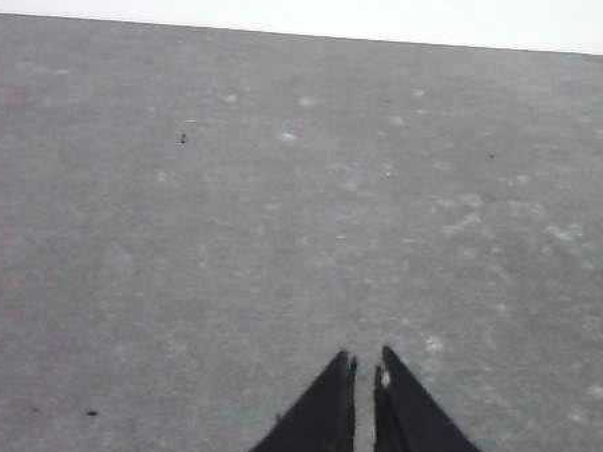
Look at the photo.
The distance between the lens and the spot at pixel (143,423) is 0.251 metres.
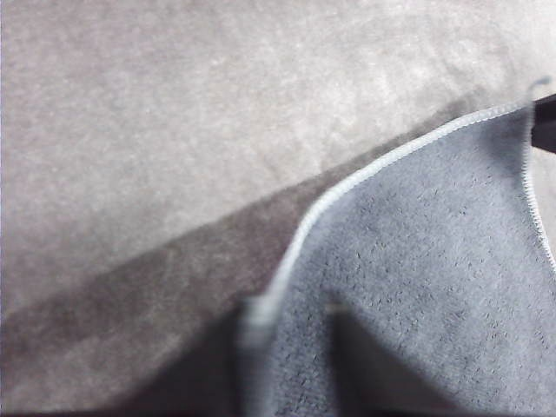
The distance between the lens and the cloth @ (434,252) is 0.199 metres.
